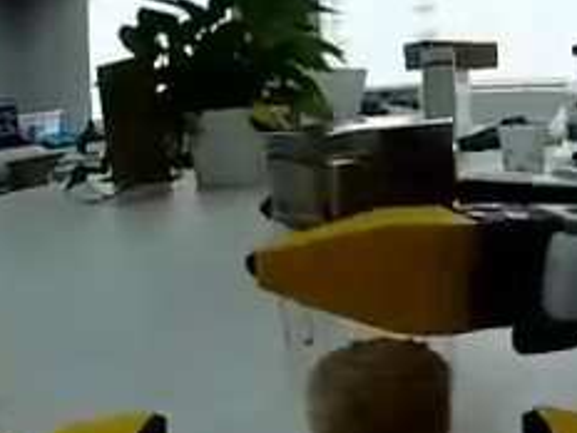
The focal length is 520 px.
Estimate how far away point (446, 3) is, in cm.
224.2
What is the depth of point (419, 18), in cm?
231.9
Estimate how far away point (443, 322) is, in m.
0.11
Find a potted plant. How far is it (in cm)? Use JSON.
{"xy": [237, 60], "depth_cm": 81.9}
